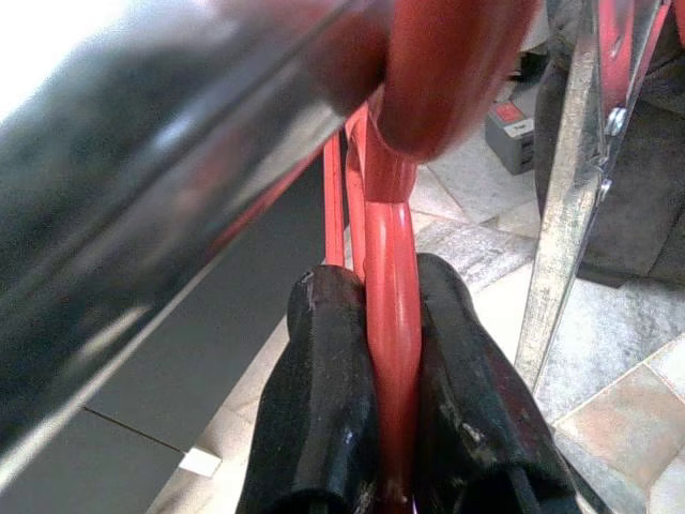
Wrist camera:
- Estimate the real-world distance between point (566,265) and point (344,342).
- approx 20.1 centimetres
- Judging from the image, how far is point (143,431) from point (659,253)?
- I get 84.0 centimetres.
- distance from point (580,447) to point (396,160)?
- Straight line: 83.3 centimetres.
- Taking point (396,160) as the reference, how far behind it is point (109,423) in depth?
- About 47.1 centimetres.
